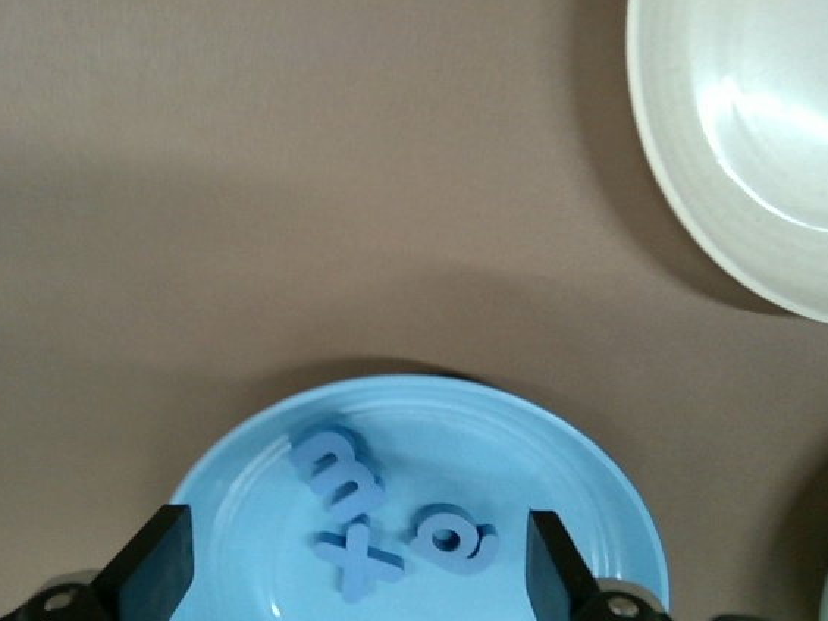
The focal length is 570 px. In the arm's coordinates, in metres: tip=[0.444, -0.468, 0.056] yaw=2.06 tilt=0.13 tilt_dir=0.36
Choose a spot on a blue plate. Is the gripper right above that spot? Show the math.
Blue plate: pixel (568, 479)
Where the gripper would land: (372, 452)
Gap right in the picture: about 0.074 m
Gap up in the picture: about -0.011 m
Picture right, in the arm's axes = (cos(yaw), sin(yaw)) = (cos(2.06), sin(2.06)) = (-0.470, 0.883)
Picture up, in the arm's axes = (-sin(yaw), cos(yaw)) = (-0.883, -0.470)
Move = gap right * picture right + gap up * picture up = 0.074 * (-0.470, 0.883) + (-0.011) * (-0.883, -0.470) = (-0.025, 0.071) m
Goal = tip + move = (0.444, -0.468) + (-0.025, 0.071) = (0.419, -0.397) m
Length of the move = sqrt((-0.025)^2 + 0.071^2) = 0.075 m
Lined up (within 0.02 m)? 0.075 >= 0.02, so no
